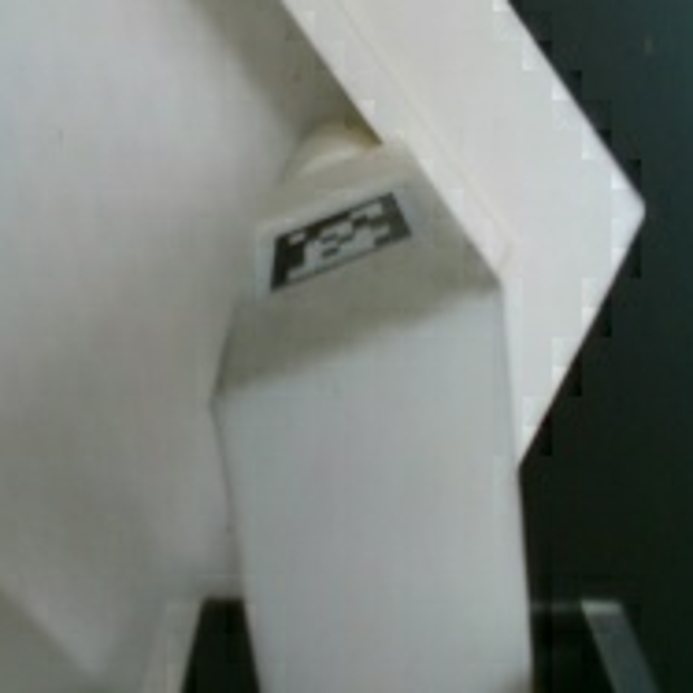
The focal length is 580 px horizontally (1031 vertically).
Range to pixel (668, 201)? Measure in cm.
15.1 centimetres.
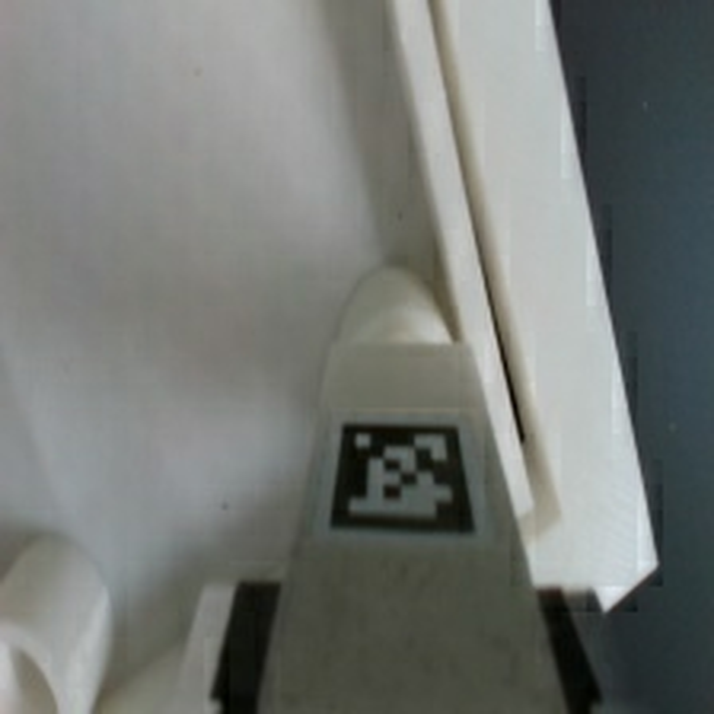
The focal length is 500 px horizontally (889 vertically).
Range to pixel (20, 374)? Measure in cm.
14.5 centimetres.
